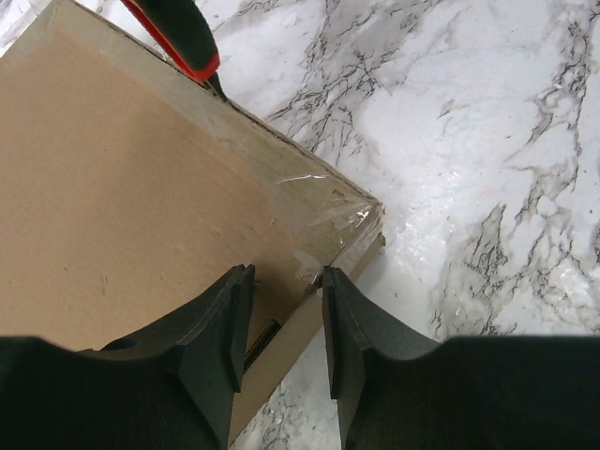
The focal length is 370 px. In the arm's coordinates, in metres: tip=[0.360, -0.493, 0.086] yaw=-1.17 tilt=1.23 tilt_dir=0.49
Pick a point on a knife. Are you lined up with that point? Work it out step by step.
Knife: pixel (178, 33)
Going straight down, the gripper lands at: (287, 276)
Offset right in the image: about -0.024 m
Offset up in the image: about 0.076 m
Image right, in the arm's axes = (cos(yaw), sin(yaw)) = (cos(-1.17), sin(-1.17)) = (0.390, -0.921)
Image up, in the arm's axes = (-sin(yaw), cos(yaw)) = (0.921, 0.390)
Move = offset right * image right + offset up * image up = -0.024 * (0.390, -0.921) + 0.076 * (0.921, 0.390) = (0.061, 0.052) m
Goal = tip + move = (0.360, -0.493) + (0.061, 0.052) = (0.421, -0.441) m
Distance to move = sqrt(0.061^2 + 0.052^2) = 0.080 m
Lined up (within 0.02 m)? 0.080 >= 0.02, so no
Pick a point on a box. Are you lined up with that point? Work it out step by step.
Box: pixel (122, 187)
Going straight down, the gripper lands at: (287, 276)
Offset right in the image: about -0.086 m
Offset up in the image: about 0.048 m
Image right, in the arm's axes = (cos(yaw), sin(yaw)) = (cos(-1.17), sin(-1.17)) = (0.390, -0.921)
Image up, in the arm's axes = (-sin(yaw), cos(yaw)) = (0.921, 0.390)
Move = offset right * image right + offset up * image up = -0.086 * (0.390, -0.921) + 0.048 * (0.921, 0.390) = (0.011, 0.098) m
Goal = tip + move = (0.360, -0.493) + (0.011, 0.098) = (0.371, -0.395) m
Distance to move = sqrt(0.011^2 + 0.098^2) = 0.099 m
Lined up (within 0.02 m)? 0.099 >= 0.02, so no
